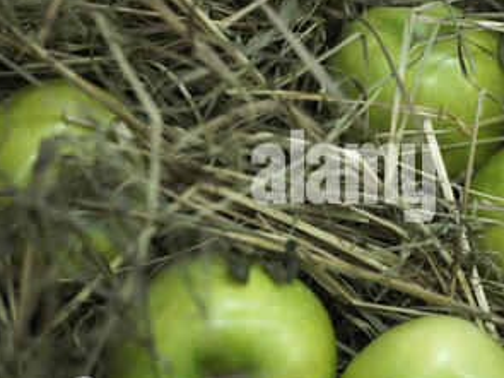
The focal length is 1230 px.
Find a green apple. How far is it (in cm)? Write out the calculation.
Position in the image: (224, 336)
Endpoints: (110, 351), (334, 336)
Apparent size = sqrt((334 - 110)**2 + (351 - 336)**2) = 225 px
True size ~ 7.7 cm
Distance from the camera = focal length * true size / apparent size = 1230 * 7.7 / 225 = 42.1 cm
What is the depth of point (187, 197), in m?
0.43
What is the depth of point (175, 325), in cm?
42.0
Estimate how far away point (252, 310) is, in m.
0.42
